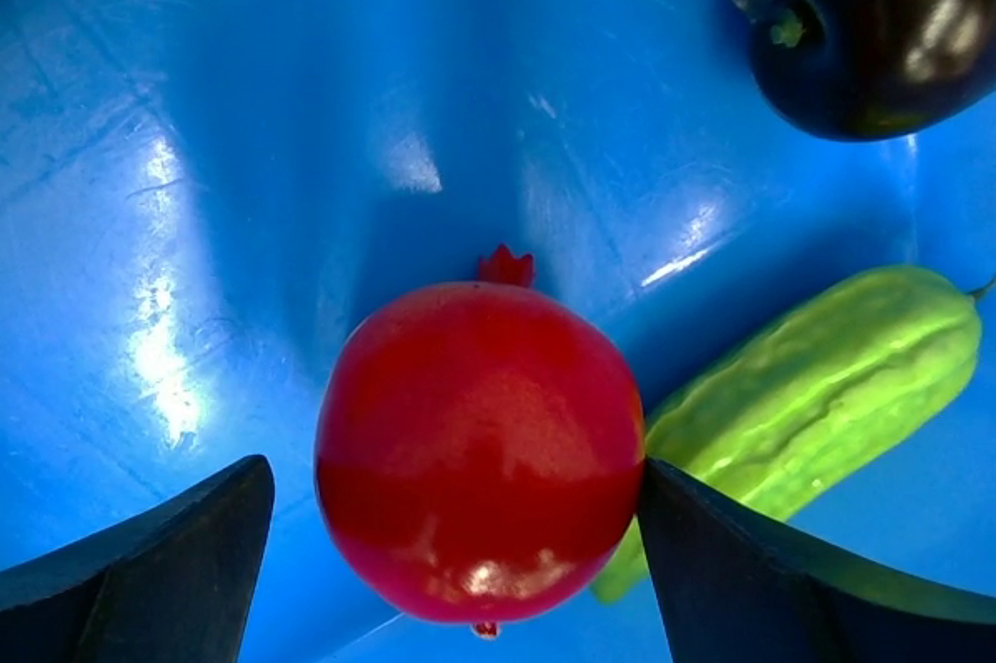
Q: Is the green cucumber seen at 811,393 left or right of the gripper, and by how much, in cm?
A: 9.1 cm right
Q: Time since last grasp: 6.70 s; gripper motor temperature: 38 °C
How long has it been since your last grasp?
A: 6.70 s
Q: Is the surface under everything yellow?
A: No, it's blue.
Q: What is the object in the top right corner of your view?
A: It looks like a dark purple eggplant, partly cut off by the edge of the view.
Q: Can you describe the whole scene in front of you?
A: A shiny red pomegranate sits between two dark gripper fingers, over a glossy blue surface. A bumpy green vegetable like a cucumber or bitter melon lies to its right, partly hidden. A dark, glossy eggplant is partly visible in the upper right corner.
